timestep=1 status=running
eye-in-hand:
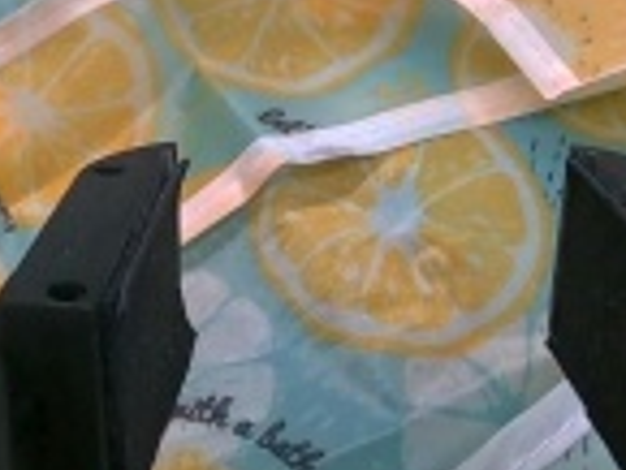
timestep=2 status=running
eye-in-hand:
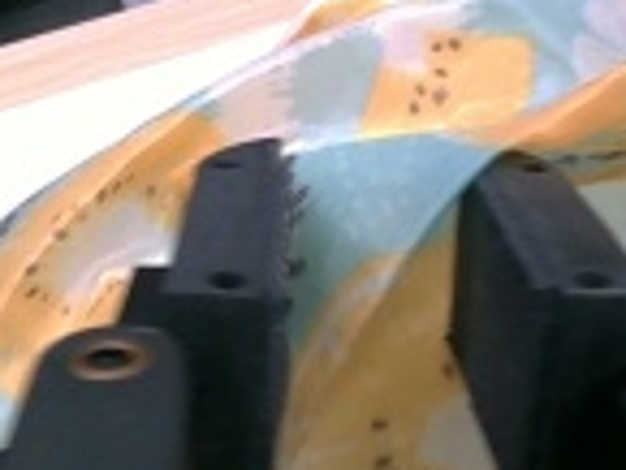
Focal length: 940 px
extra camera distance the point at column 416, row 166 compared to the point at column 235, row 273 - 2.5 cm
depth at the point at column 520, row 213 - 9.2 cm
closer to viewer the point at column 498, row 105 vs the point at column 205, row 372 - the point at column 205, row 372
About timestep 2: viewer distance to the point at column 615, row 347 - 8.0 cm
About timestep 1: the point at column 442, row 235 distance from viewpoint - 16.1 cm
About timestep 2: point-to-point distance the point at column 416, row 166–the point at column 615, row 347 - 3.5 cm
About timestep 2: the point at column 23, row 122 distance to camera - 44.0 cm
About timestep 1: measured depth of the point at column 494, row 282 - 15.7 cm
